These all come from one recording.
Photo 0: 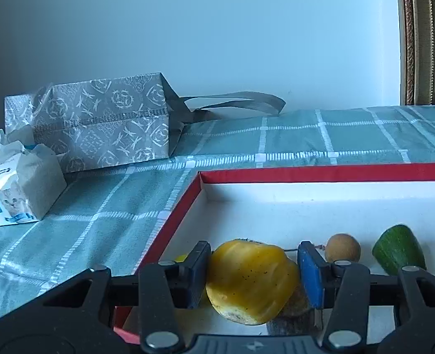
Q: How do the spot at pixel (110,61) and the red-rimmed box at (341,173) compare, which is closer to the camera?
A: The red-rimmed box at (341,173)
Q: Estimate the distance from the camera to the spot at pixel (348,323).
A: 2.5 inches
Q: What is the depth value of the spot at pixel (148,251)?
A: 8.5 inches
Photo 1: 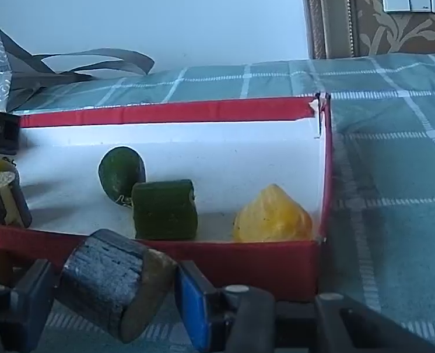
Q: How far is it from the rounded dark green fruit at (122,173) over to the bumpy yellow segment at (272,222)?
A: 4.6 inches
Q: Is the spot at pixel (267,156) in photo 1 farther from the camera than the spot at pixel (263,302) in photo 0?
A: Yep
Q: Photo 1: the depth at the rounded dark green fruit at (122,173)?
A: 11.1 inches
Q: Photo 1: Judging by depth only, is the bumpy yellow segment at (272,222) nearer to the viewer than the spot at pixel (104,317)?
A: Nope
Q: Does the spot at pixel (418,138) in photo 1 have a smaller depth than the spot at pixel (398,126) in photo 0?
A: Yep
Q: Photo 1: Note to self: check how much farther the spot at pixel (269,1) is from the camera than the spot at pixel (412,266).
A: 19.7 inches
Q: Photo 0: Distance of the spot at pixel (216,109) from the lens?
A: 20.3 inches
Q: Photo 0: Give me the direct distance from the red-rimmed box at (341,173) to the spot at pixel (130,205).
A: 8.8 inches
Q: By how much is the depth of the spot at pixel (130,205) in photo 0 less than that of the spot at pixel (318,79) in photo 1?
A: 6.9 inches
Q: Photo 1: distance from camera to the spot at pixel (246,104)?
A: 13.9 inches
